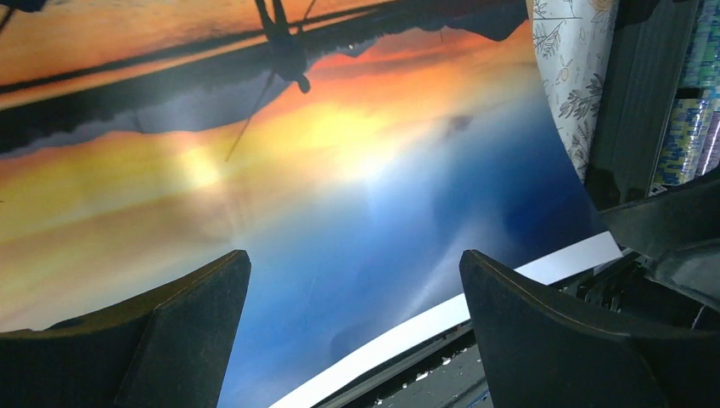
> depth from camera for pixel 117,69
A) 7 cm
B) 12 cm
B)
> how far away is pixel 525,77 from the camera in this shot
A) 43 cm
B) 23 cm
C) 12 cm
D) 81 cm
B)
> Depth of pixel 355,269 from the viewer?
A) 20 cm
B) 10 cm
A)
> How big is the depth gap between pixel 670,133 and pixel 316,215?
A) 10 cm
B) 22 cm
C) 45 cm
A)
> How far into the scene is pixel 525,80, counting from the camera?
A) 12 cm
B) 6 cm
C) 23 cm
C)
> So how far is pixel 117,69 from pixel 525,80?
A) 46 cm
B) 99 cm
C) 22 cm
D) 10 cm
C)
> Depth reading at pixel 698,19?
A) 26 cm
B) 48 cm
A)
